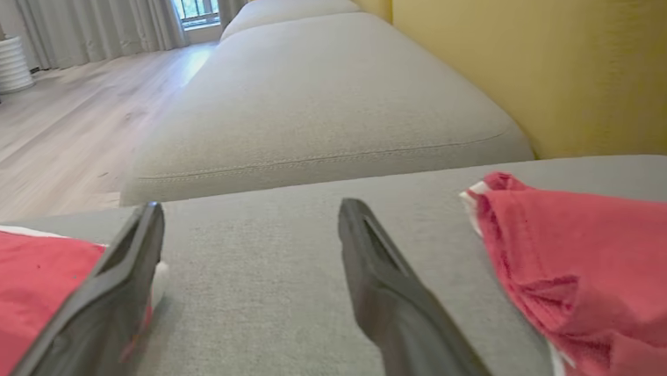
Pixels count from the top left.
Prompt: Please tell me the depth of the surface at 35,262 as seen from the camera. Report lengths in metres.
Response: The depth is 0.215m.

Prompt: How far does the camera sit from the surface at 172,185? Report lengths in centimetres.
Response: Depth: 54.0cm.

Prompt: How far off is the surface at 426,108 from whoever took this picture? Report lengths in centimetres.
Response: The depth is 60.7cm.

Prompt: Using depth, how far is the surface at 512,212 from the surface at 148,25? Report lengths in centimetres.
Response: About 372.9cm.

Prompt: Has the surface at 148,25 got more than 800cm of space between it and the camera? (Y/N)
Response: N

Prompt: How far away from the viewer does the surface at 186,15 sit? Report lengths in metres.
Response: About 3.503m.

